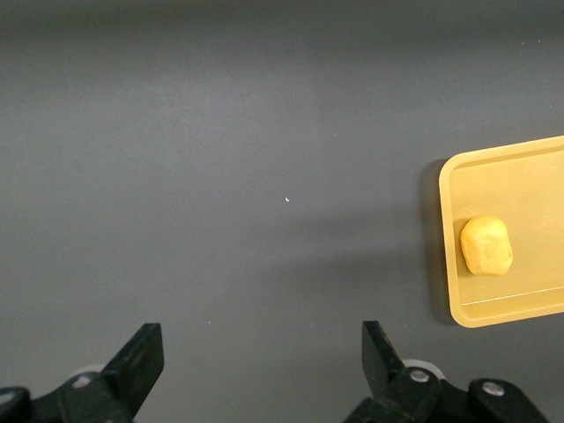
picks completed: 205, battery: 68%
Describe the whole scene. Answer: A plain grey surface fills most of the view, with a few tiny pale specks on it. On the right, a yellow tray is cut off by the edge of the photo and holds one rounded yellow object. Two black gripper parts reach in from the bottom.
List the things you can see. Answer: A yellow tray, a rounded yellow lump, black gripper parts, a grey surface
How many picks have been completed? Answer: 205 picks
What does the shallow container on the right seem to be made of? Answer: Smooth plastic
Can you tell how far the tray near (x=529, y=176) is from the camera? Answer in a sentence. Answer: The tray near (x=529, y=176) sits about 49.6 cm away.
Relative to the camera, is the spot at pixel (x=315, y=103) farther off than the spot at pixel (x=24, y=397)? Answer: yes
